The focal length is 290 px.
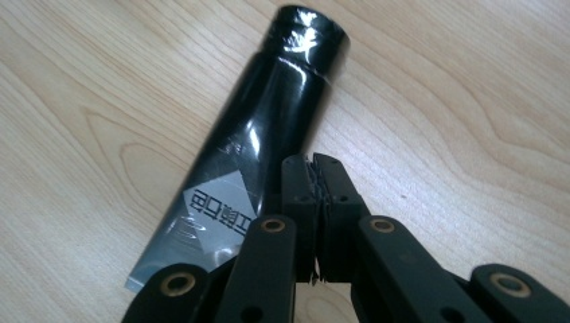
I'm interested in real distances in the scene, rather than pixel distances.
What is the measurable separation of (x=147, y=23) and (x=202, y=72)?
0.044m

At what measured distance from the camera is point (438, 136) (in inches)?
5.70

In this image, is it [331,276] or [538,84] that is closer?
[331,276]

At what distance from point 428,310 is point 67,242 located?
0.163m

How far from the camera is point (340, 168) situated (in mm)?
94

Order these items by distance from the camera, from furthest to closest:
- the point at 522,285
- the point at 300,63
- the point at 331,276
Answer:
the point at 300,63, the point at 331,276, the point at 522,285

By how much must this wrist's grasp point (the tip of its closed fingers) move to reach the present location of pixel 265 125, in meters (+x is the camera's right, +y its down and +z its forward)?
(-0.016, -0.021, 0.006)

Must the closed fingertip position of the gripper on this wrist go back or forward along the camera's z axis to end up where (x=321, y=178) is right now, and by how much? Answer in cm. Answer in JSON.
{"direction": "back", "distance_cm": 2.2}

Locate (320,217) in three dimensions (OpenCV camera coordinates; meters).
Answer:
(0.010, 0.015, 0.081)

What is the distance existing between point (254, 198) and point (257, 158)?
15 millimetres

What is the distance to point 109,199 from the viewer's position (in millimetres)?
146

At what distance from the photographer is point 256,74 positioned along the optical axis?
0.124 metres

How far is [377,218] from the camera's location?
0.243 ft

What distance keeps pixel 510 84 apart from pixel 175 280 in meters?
0.175

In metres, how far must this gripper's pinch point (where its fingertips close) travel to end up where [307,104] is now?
0.033

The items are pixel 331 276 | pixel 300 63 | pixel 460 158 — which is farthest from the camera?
pixel 460 158

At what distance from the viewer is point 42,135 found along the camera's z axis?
0.153 metres

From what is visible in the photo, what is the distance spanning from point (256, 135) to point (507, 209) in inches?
4.88

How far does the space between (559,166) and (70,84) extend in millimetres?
253

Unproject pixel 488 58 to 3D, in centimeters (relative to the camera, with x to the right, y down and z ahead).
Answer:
(10.6, -5.3, 15.0)

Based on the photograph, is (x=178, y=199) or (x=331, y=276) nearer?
(x=331, y=276)

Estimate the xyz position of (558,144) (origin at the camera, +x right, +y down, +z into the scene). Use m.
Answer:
(0.134, -0.008, 0.142)

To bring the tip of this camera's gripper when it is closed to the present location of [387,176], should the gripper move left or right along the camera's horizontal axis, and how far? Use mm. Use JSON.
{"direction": "right", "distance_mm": 42}

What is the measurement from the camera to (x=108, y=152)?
150 mm

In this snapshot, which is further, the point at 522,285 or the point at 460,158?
the point at 460,158

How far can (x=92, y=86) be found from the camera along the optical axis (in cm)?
15.6

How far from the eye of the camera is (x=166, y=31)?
160 millimetres
